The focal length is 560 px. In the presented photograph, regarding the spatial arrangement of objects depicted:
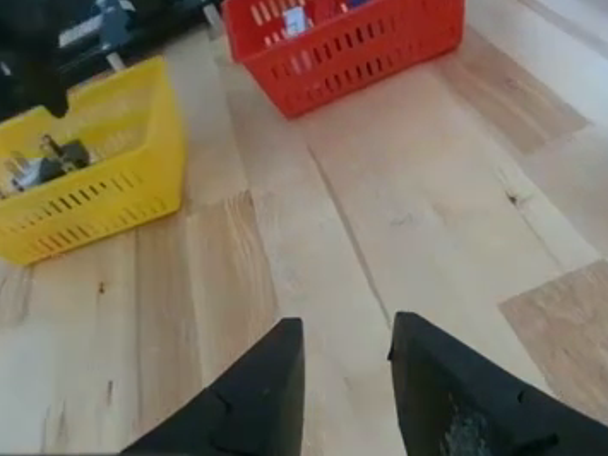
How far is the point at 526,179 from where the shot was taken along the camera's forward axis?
266 millimetres

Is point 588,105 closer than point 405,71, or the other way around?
point 588,105

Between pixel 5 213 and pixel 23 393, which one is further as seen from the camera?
pixel 5 213

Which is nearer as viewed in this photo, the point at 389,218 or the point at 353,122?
the point at 389,218

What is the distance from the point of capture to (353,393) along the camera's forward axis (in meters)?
0.221

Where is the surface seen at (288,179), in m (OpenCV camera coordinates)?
(-0.009, -0.029, 0.334)

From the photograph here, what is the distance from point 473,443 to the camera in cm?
6.7

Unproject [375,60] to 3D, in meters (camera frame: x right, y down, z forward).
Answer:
(0.045, -0.105, 0.352)

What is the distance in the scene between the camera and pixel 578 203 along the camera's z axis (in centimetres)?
24.5

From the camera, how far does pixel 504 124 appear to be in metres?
0.298

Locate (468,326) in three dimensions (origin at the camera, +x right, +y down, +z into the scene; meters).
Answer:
(0.066, 0.040, 0.223)

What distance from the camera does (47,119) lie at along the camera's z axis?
40.5 centimetres

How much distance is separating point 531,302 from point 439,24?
200 millimetres

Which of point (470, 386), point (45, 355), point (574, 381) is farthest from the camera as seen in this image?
point (45, 355)

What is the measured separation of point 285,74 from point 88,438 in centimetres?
23.2

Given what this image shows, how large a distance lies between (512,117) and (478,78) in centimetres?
4.6

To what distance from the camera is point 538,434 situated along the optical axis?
6.1 centimetres

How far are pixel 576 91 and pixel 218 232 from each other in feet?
0.691

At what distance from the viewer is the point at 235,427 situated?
0.063 meters

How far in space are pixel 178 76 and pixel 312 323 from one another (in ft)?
1.055

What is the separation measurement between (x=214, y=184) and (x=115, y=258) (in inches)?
3.04

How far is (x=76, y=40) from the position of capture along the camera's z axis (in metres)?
0.626

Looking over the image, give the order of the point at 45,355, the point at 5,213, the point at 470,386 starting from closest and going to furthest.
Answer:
the point at 470,386
the point at 45,355
the point at 5,213
